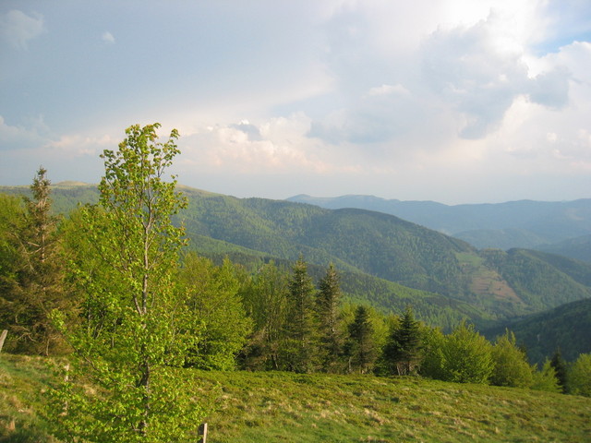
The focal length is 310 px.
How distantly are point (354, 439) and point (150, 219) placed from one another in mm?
17863

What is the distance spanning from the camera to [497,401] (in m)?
35.1

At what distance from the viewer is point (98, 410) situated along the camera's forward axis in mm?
8961

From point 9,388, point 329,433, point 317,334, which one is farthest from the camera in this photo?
point 317,334

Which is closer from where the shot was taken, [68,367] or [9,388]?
[9,388]

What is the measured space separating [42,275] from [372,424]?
2728 cm

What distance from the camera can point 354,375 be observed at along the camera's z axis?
42688mm

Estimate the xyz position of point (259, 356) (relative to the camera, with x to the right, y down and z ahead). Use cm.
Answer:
(-479, 1822, 4228)

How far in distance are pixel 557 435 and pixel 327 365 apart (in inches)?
1070

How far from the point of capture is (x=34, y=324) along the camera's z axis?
23656 millimetres

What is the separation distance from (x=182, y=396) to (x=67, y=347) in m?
22.5

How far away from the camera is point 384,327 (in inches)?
2611

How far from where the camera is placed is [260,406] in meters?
23.7

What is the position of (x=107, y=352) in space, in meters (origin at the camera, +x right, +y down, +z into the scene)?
(-5.92, 4.12, 9.90)

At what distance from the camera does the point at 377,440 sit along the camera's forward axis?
751 inches

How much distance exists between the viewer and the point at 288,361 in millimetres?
43781

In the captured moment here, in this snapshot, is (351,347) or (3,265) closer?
(3,265)

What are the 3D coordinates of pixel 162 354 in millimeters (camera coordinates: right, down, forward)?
(-4154, 4183, 9844)

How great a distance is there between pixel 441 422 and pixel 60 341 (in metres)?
30.9

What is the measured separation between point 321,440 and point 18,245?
26848 mm

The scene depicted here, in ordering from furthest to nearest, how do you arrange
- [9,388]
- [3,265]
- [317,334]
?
[317,334] > [3,265] > [9,388]

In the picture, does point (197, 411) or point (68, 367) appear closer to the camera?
point (197, 411)

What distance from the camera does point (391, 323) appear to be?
67.3 meters
